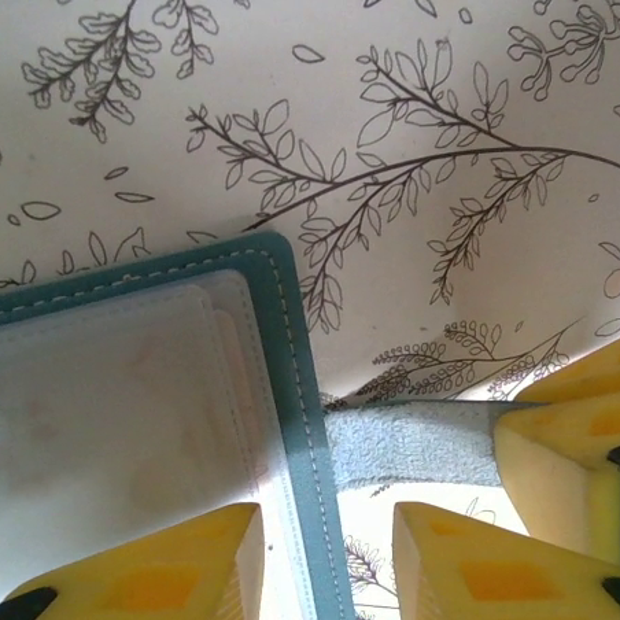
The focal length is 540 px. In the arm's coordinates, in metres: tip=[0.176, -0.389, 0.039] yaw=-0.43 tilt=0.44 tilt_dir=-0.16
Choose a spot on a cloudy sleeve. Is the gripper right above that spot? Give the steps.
Cloudy sleeve: at (54, 412)
Where the gripper would land: (282, 458)
Error right in the image ≈ -0.041 m
Error up in the image ≈ 0.021 m
Image right, in the arm's axes = (cos(yaw), sin(yaw)) = (cos(-0.43), sin(-0.43)) = (0.909, -0.417)
Image up, in the arm's axes = (-sin(yaw), cos(yaw)) = (0.417, 0.909)
Move = error right · image right + error up · image up = -0.041 · (0.909, -0.417) + 0.021 · (0.417, 0.909) = (-0.029, 0.036) m
New position = tip + move = (0.176, -0.389) + (-0.029, 0.036) = (0.147, -0.353) m
Distance to move = √((-0.029)² + 0.036²) = 0.046 m
Lined up (within 0.02 m)? 0.046 ≥ 0.02, so no
